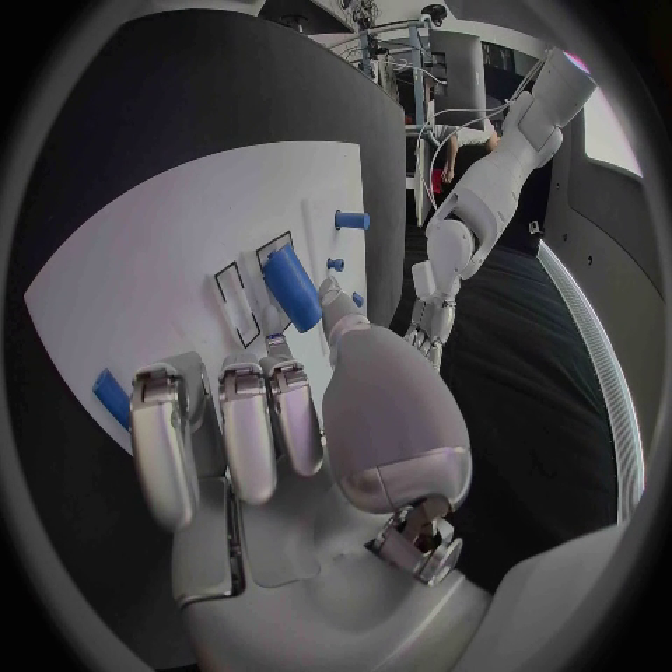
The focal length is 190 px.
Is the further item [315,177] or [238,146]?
[315,177]

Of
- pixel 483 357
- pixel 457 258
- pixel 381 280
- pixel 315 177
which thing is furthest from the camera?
pixel 483 357

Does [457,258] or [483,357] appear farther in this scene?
[483,357]

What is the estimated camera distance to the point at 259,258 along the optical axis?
14.0 centimetres

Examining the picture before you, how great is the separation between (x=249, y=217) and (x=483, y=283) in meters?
1.992

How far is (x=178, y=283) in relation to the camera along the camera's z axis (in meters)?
0.103

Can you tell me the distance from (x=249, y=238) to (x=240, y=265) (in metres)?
0.020

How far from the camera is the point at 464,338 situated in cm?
103.8

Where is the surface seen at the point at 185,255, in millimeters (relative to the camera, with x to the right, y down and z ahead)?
(-101, -45, 103)

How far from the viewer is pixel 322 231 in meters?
0.216

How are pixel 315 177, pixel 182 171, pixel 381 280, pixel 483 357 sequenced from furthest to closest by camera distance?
1. pixel 483 357
2. pixel 381 280
3. pixel 315 177
4. pixel 182 171

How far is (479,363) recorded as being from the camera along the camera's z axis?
0.897 metres

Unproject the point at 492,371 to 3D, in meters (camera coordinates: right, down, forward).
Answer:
(0.926, 0.168, 0.841)

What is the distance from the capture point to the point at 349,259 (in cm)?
29.1

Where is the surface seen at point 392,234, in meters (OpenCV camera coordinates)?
(0.180, -0.236, 0.503)

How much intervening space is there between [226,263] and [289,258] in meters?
0.052

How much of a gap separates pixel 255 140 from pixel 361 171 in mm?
223

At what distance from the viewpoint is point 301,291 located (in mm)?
156

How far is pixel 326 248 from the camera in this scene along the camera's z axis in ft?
0.758

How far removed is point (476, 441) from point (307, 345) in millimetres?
891

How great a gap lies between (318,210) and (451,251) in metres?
0.203

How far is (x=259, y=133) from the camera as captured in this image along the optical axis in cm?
12.2

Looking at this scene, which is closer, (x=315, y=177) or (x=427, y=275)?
(x=315, y=177)
